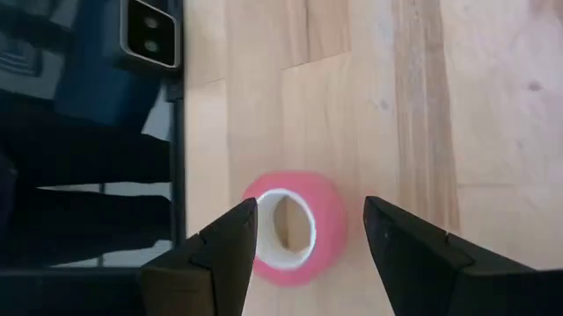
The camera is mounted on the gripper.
Q: Give the two-axis move, ignoring depth, that centers the gripper on the pink tape roll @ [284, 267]. Report lengths in m. A rough figure will do.
A: I'd say 0.01 m to the left and 0.05 m down.
Q: Looking at this photo, what's the depth of the pink tape roll (m)? A rough figure will do.
A: Roughly 0.15 m from the viewpoint.
